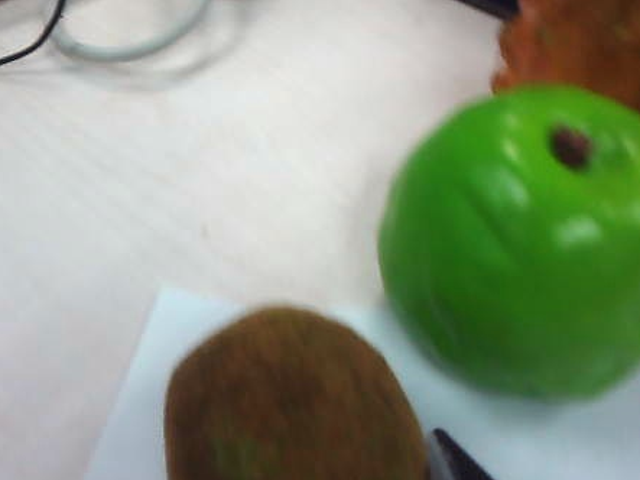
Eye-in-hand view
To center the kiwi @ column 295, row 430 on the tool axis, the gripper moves 2.1 centimeters to the right and 2.5 centimeters down.
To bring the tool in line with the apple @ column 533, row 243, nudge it right.
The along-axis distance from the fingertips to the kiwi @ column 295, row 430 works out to 2.1 centimeters.
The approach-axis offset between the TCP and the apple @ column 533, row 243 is 5.6 centimeters.
